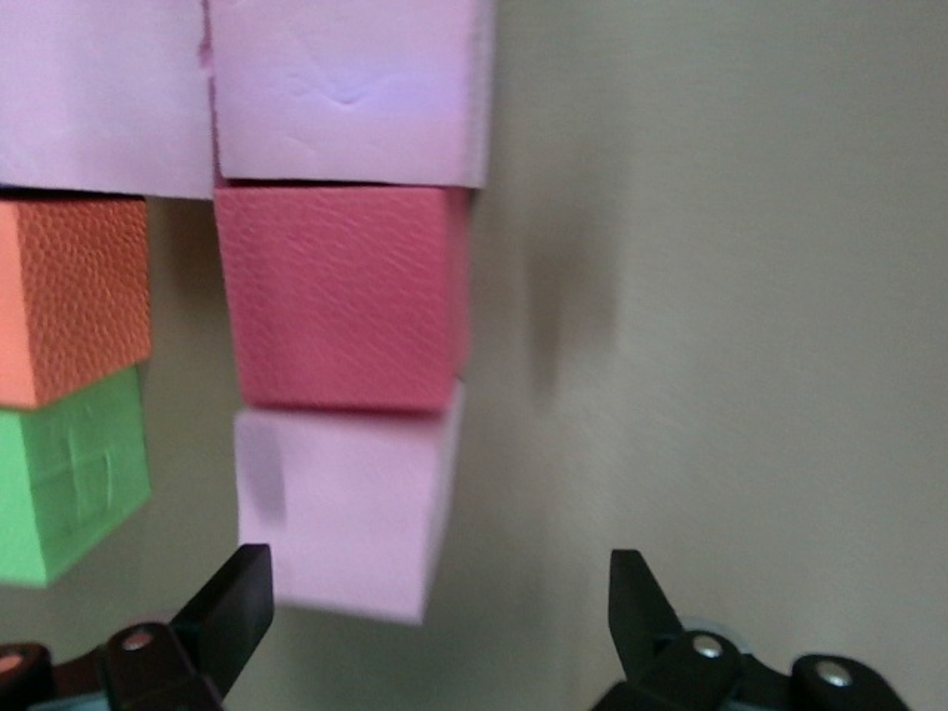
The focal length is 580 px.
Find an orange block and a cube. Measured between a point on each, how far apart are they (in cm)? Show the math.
Orange block: pixel (74, 252), depth ≈ 17.5 cm
Cube: pixel (74, 467), depth ≈ 19.4 cm
Offset across the image ≈ 7.1 cm
Depth offset = 19.4 - 17.5 = 1.9 cm
Straight-line distance = √(offset across the image² + depth offset²) = √(7.1² + 1.9²) = 7.3 cm
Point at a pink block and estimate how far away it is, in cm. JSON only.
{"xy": [344, 492], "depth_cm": 16.6}
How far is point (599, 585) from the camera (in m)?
0.237
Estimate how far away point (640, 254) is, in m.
0.199
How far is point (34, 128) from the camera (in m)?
0.145
